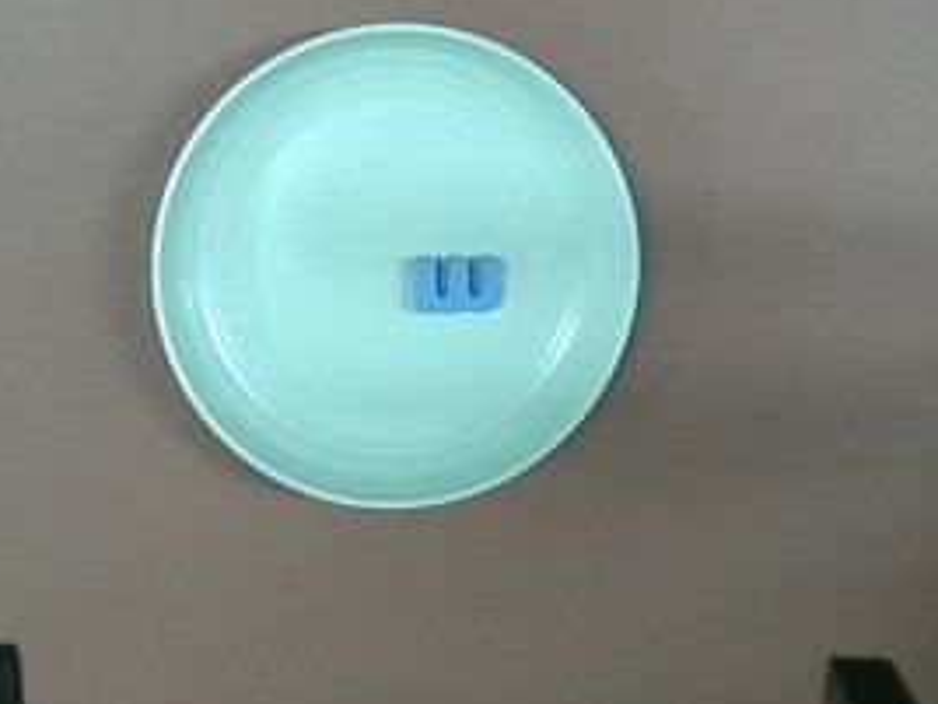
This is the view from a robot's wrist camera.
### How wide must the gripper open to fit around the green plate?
Best guess: 0.200m.

